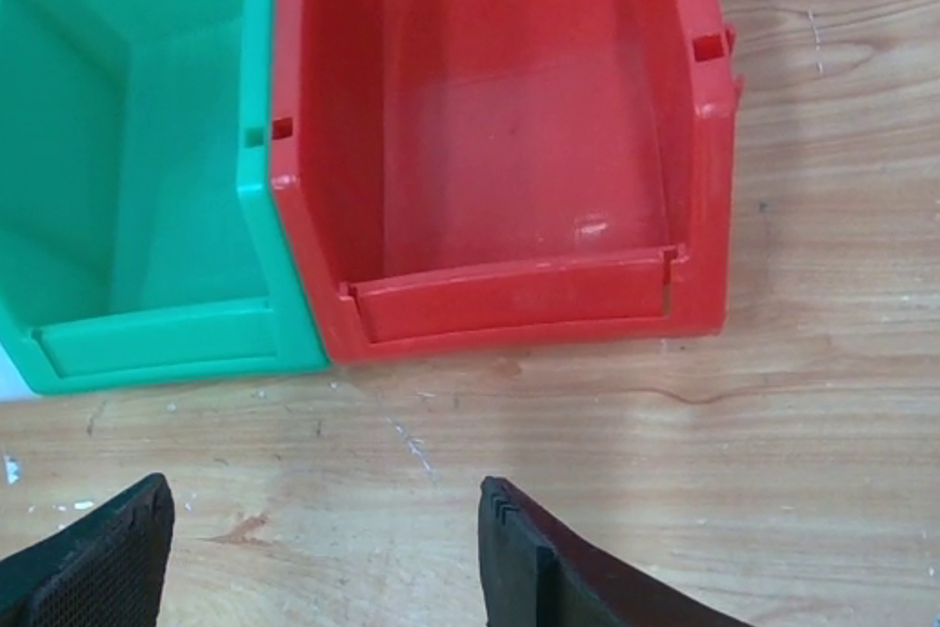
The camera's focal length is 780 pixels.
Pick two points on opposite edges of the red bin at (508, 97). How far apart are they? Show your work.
Physical span ≈ 12.1 cm
Edge pixels: (271, 164), (731, 164)
Span in the image = 731 − 271 = 460 px
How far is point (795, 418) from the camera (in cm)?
23.4
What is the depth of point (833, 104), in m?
0.25
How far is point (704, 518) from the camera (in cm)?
23.7
